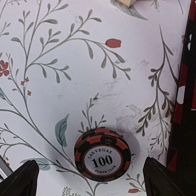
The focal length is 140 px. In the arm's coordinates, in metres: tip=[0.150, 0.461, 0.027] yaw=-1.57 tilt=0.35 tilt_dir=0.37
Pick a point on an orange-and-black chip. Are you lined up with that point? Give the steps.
Orange-and-black chip: pixel (103, 154)
Spot straight below the gripper: (90, 168)
Gap right in the picture ≈ 0.009 m
Gap up in the picture ≈ 0.014 m
Picture right, in the arm's axes = (cos(yaw), sin(yaw)) = (cos(-1.57), sin(-1.57)) = (0.001, -1.000)
Picture up, in the arm's axes = (-sin(yaw), cos(yaw)) = (1.000, 0.001)
Move = gap right × picture right + gap up × picture up = 0.009 × (0.001, -1.000) + 0.014 × (1.000, 0.001) = (0.014, -0.009) m
Goal = tip + move = (0.150, 0.461) + (0.014, -0.009) = (0.164, 0.452) m
Length of the move = √(0.014² + (-0.009)²) = 0.017 m
Lined up (within 0.02 m)? 0.017 < 0.02, so yes
